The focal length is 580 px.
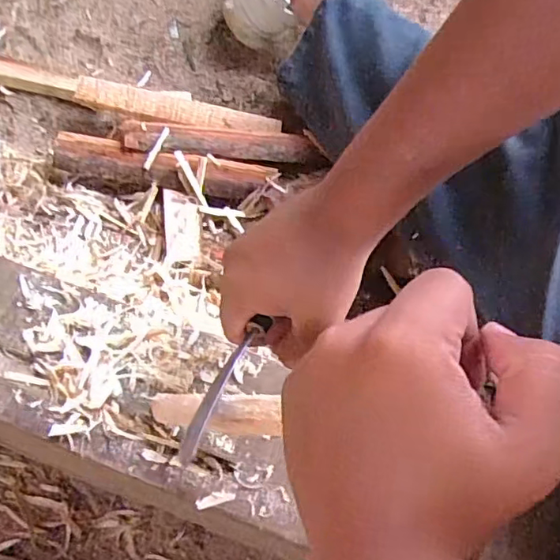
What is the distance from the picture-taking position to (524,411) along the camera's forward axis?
191 millimetres

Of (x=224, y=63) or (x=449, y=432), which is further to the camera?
(x=224, y=63)

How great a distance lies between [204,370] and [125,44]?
516 mm

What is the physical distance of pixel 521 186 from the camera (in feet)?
1.44

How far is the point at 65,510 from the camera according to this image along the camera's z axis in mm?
488

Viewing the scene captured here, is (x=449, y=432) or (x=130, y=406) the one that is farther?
(x=130, y=406)

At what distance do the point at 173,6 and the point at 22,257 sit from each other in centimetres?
43.0

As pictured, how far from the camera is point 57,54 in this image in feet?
2.42

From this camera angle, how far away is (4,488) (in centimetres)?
49.2

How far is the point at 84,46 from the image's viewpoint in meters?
0.74

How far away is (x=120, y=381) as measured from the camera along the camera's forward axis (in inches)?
16.56

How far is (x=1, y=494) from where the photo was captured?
1.611ft

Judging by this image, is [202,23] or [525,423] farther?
[202,23]

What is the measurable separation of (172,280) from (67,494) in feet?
0.71

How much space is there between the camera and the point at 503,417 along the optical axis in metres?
0.19

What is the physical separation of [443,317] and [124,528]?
39.8cm

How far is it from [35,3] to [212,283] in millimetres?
499

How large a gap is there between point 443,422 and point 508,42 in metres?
0.20

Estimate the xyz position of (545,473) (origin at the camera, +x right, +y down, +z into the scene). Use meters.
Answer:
(0.088, 0.064, 0.191)

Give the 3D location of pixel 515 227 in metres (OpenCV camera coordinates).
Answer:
(0.185, -0.042, 0.452)

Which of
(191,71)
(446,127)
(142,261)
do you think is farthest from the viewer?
(191,71)

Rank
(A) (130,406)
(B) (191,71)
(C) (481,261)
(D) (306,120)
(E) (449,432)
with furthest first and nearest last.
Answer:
(B) (191,71) > (D) (306,120) > (C) (481,261) > (A) (130,406) > (E) (449,432)

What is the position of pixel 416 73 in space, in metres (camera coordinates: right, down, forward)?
(0.071, -0.108, 0.300)
